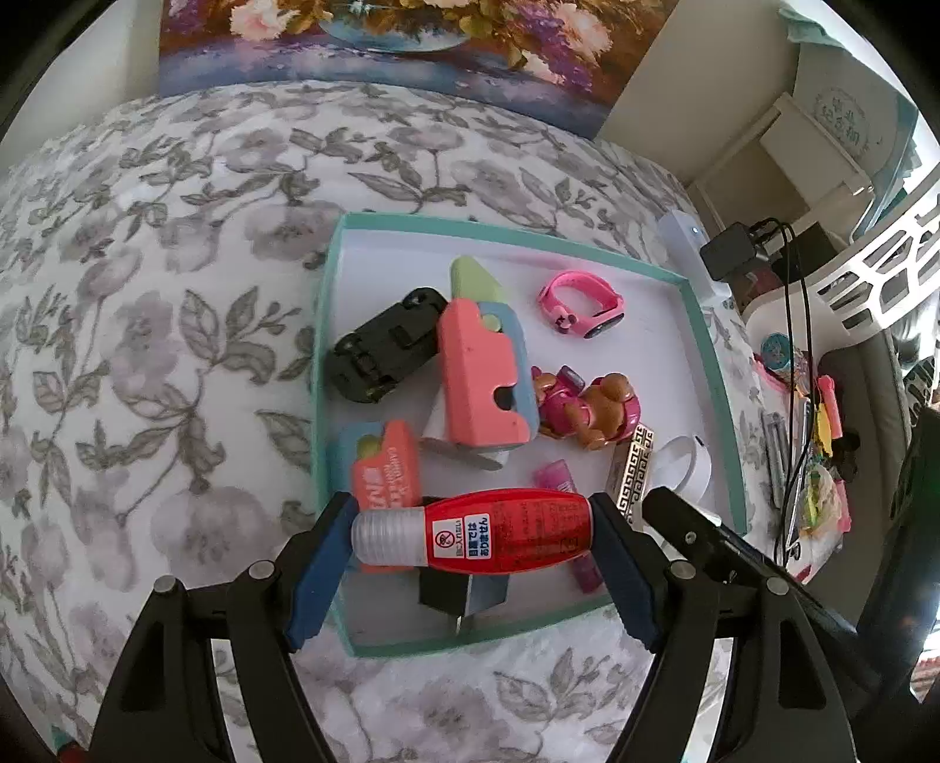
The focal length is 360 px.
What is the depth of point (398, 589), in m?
0.161
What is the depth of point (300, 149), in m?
0.222
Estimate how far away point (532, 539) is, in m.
0.098
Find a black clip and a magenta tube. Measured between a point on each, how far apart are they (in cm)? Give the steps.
Black clip: pixel (385, 347), depth ≈ 17.1 cm
Magenta tube: pixel (559, 479), depth ≈ 19.4 cm
Difference in the image plane ≈ 11.4 cm
Depth difference = 19.4 - 17.1 = 2.3 cm
Total distance = √(difference in the image plane² + depth difference²) = √(11.4² + 2.3²) = 11.6 cm
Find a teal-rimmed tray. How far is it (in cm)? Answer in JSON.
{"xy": [326, 353], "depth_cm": 16.0}
